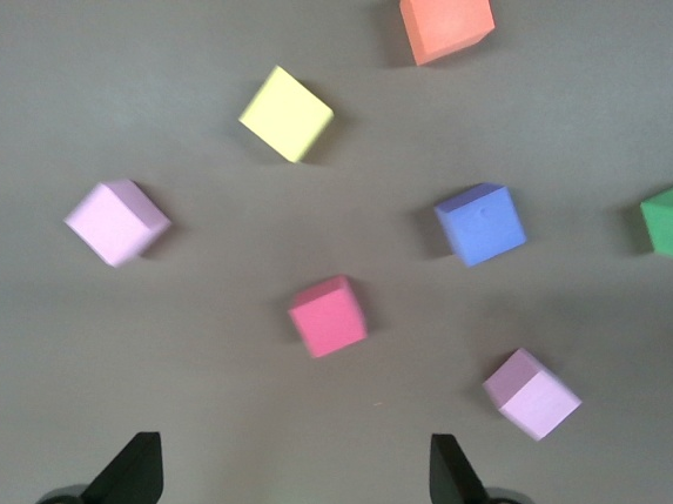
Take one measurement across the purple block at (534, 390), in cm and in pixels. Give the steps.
Actual size ≈ 6.7 cm
Edges: (508, 417), (552, 373)
Size in pixels = √((552 - 508)² + (417 - 373)²) = 62 px
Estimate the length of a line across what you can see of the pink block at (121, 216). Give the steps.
Actual size ≈ 7.7 cm
Edges: (91, 247), (143, 195)
Size in pixels = √((143 - 91)² + (247 - 195)²) = 74 px
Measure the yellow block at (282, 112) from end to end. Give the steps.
Actual size ≈ 6.6 cm
Edges: (257, 92), (315, 138)
Size in pixels = √((315 - 257)² + (138 - 92)²) = 74 px
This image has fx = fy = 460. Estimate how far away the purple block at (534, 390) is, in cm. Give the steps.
Distance from the camera = focal length · actual size / size in pixels = 460 · 6.7 / 62 = 49.7 cm
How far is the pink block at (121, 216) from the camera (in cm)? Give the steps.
Distance from the camera = focal length · actual size / size in pixels = 460 · 7.7 / 74 = 47.9 cm
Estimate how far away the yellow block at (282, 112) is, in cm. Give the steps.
Distance from the camera = focal length · actual size / size in pixels = 460 · 6.6 / 74 = 41.0 cm
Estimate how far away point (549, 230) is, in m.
0.498
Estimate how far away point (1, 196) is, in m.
0.514
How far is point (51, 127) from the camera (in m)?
0.489
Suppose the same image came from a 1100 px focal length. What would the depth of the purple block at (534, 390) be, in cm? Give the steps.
Distance from the camera = focal length · actual size / size in pixels = 1100 · 6.7 / 62 = 118.9 cm
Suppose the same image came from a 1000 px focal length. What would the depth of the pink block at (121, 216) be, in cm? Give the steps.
Distance from the camera = focal length · actual size / size in pixels = 1000 · 7.7 / 74 = 104.1 cm
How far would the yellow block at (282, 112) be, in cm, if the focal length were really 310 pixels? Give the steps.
Distance from the camera = focal length · actual size / size in pixels = 310 · 6.6 / 74 = 27.6 cm
